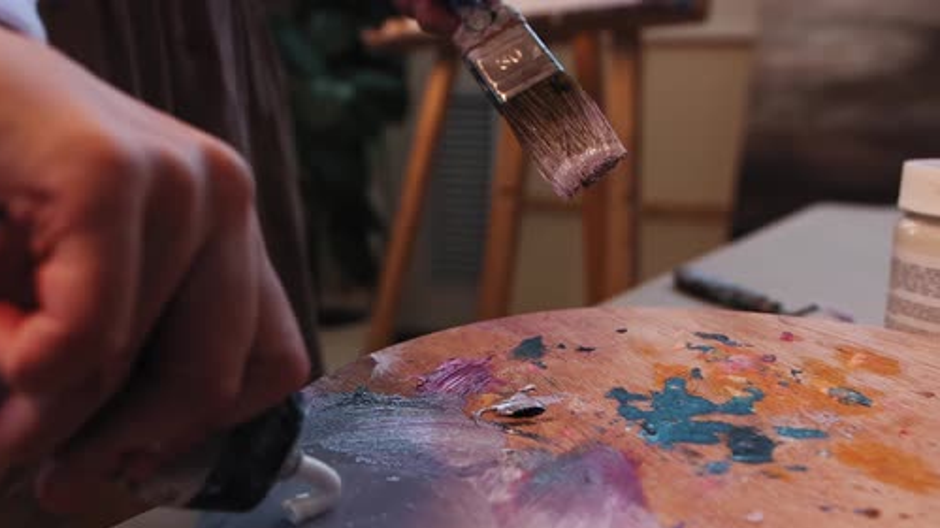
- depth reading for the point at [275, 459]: 45 centimetres
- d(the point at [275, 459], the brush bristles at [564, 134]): 21 centimetres
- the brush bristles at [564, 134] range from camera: 57 centimetres
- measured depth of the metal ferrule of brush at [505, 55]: 58 centimetres
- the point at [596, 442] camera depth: 51 centimetres
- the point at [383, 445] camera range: 52 centimetres
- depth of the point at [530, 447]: 51 centimetres
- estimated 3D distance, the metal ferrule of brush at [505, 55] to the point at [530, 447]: 18 centimetres
